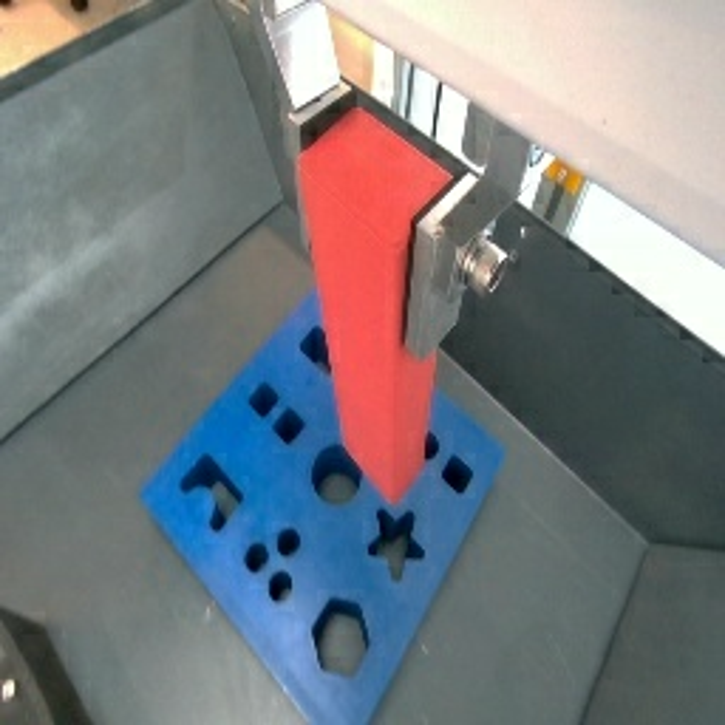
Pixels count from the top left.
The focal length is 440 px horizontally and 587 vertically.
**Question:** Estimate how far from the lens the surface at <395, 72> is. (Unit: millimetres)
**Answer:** 483

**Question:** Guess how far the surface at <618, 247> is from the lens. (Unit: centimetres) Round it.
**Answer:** 45

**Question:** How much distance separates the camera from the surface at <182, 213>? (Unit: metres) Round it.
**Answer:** 0.52

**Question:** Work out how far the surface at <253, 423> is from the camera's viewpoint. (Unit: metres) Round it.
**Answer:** 0.40

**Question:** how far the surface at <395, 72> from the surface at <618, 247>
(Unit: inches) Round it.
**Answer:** 11

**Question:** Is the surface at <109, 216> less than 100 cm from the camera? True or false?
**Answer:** True.

